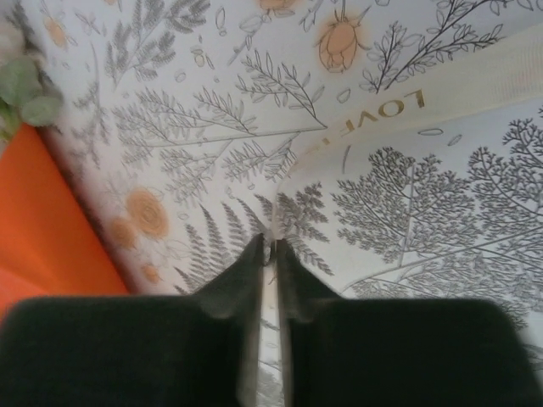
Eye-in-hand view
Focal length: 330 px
Operator: Distance from the end of the fingers to the ribbon at pixel (x=475, y=80), please. A rough figure will do. Write numbers in words.
Robot: one hundred three millimetres
Operator: How much more forward travel do the fingers need to be level with the leaf at pixel (x=21, y=85)? A rough figure will do. Write numbers in words.
Robot: one hundred twenty-two millimetres
Operator: I need to line up with the leaf at pixel (x=21, y=85). How far sideways? A rough figure will do. Write numbers in words.
Robot: one hundred sixty-nine millimetres left
